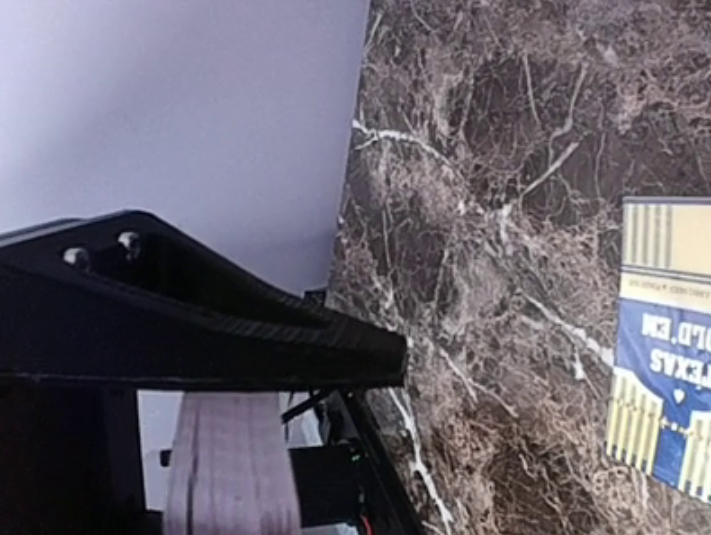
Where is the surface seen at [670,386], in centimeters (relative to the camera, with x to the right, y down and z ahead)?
(10.1, 3.5, 17.8)

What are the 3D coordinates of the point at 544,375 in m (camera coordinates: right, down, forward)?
(0.087, 0.048, 0.270)

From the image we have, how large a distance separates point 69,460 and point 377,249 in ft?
1.121

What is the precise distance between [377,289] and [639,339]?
0.895ft

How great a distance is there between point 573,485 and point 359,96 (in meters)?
0.341

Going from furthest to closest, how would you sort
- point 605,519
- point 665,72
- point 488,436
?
point 488,436 > point 605,519 > point 665,72

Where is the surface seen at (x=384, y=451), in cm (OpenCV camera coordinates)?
(2.3, 13.3, 43.7)

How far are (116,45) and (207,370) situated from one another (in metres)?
0.427

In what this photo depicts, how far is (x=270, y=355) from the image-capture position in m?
0.102

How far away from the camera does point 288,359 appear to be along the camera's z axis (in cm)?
10.3

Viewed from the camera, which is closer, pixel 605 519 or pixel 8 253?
pixel 8 253

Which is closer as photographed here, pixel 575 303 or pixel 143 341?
pixel 143 341

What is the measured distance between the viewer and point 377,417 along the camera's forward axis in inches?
17.79

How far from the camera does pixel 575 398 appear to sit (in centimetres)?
24.9

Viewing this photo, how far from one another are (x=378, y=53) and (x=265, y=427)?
399 mm

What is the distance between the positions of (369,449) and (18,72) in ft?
1.326

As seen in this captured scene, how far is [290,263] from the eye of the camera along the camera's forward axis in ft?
1.924

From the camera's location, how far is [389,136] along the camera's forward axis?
42.9 centimetres

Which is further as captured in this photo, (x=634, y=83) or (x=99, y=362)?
(x=634, y=83)

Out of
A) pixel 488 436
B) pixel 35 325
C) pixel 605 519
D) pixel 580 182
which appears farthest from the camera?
pixel 488 436

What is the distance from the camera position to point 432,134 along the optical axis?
37.0 centimetres

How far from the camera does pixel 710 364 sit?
0.535 feet

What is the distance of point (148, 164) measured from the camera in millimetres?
497
